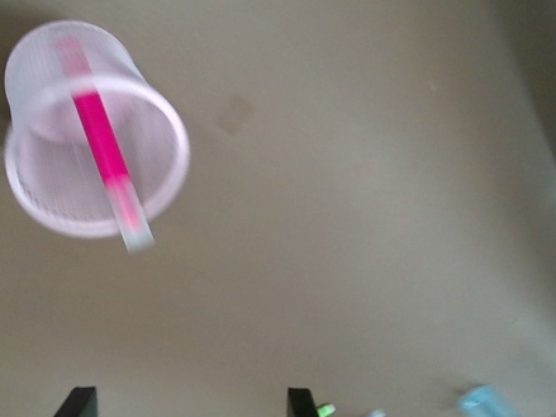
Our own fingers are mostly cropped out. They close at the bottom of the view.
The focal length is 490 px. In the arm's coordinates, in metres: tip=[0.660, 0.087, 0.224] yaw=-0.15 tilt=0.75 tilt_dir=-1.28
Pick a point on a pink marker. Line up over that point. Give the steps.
Pink marker: pixel (108, 156)
Going straight down, the gripper lands at: (95, 161)
Error right in the picture: about 0.008 m
Error up in the picture: about 0.001 m
Picture right, in the arm's axes = (cos(yaw), sin(yaw)) = (cos(-0.15), sin(-0.15)) = (0.989, -0.149)
Picture up, in the arm's axes = (-sin(yaw), cos(yaw)) = (0.149, 0.989)
Move = error right * picture right + error up * picture up = 0.008 * (0.989, -0.149) + 0.001 * (0.149, 0.989) = (0.008, 0.000) m
Goal = tip + move = (0.660, 0.087) + (0.008, 0.000) = (0.668, 0.087) m
Length of the move = sqrt(0.008^2 + 0.000^2) = 0.008 m
Lined up already (within 0.02 m)? 0.008 < 0.02, so yes
